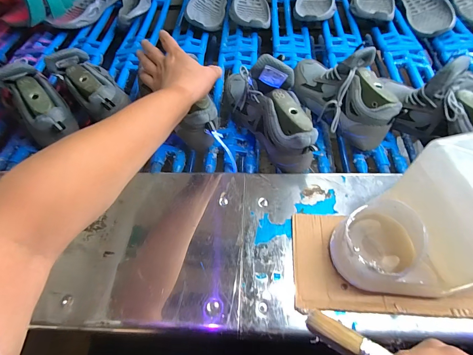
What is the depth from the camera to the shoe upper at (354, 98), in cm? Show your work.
Edge pixels: (317, 61), (358, 149)
True span across the view ≈ 19.0 cm
Apparent span = sqrt((358 - 317)^2 + (149 - 61)^2) = 97 px
Focal length ≈ 280 px
Depth = focal length * true span / apparent span = 280 * 19.0 / 97 = 54.8 cm
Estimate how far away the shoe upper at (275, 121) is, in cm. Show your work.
Edge pixels: (261, 56), (307, 172)
True span across the view ≈ 22.1 cm
Apparent span = sqrt((307 - 261)^2 + (172 - 56)^2) = 125 px
Depth = focal length * true span / apparent span = 280 * 22.1 / 125 = 49.5 cm
